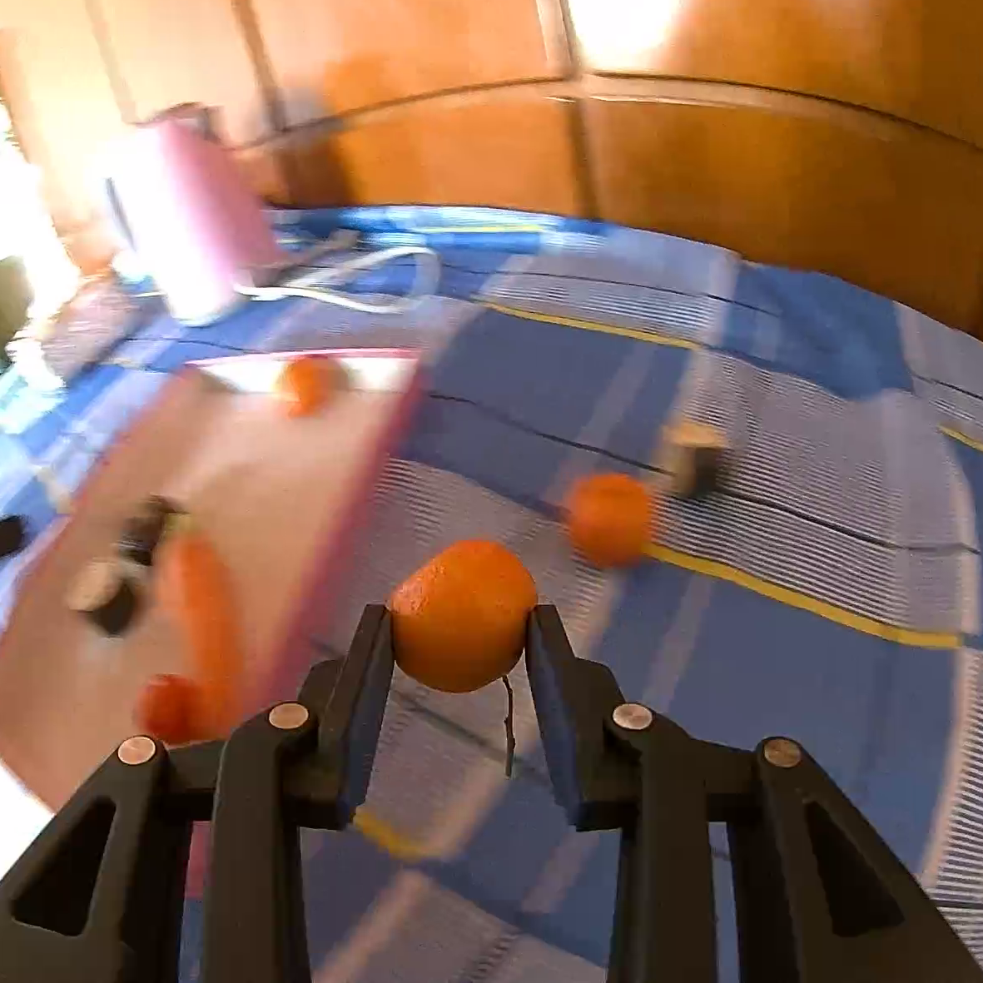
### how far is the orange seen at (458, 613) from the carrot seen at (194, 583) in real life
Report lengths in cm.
I get 15.1cm.

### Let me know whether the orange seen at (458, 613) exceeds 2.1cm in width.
Yes.

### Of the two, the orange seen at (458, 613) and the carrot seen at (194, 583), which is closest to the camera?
Should be the orange.

